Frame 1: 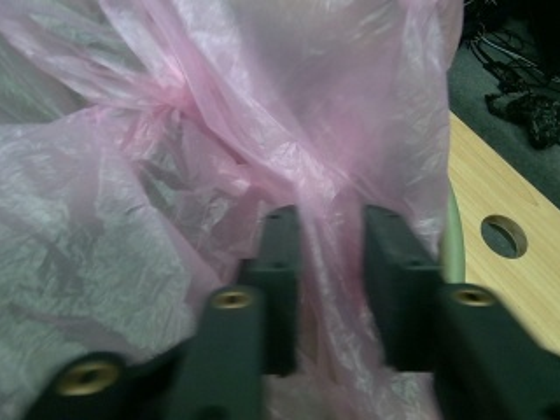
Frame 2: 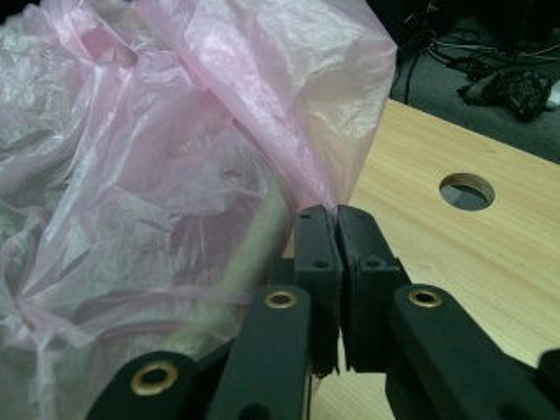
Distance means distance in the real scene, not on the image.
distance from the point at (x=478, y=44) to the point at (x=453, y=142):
1612mm
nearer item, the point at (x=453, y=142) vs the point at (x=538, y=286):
the point at (x=538, y=286)
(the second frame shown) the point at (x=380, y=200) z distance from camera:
355mm
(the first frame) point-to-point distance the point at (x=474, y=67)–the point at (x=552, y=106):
368mm
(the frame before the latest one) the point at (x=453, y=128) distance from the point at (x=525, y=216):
128mm
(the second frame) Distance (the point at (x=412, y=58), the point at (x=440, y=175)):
1541mm
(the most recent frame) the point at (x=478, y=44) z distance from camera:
1668mm
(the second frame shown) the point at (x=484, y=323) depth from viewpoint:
267mm
